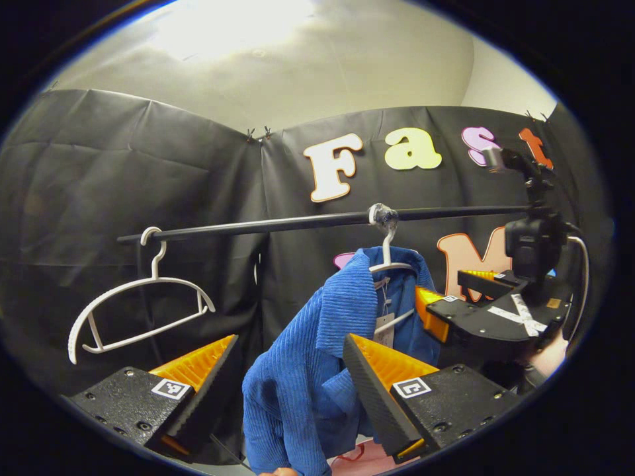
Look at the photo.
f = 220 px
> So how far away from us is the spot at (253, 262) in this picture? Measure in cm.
Somewhere near 82.0cm.
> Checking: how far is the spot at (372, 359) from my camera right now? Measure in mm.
It's roughly 104mm from the lens.
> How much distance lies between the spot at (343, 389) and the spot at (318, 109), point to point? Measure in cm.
Estimated: 135.4cm.
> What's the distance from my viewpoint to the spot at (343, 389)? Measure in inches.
It's about 5.9in away.
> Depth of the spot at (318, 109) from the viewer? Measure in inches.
Its depth is about 40.8in.
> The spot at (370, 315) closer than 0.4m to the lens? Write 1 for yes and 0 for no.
1
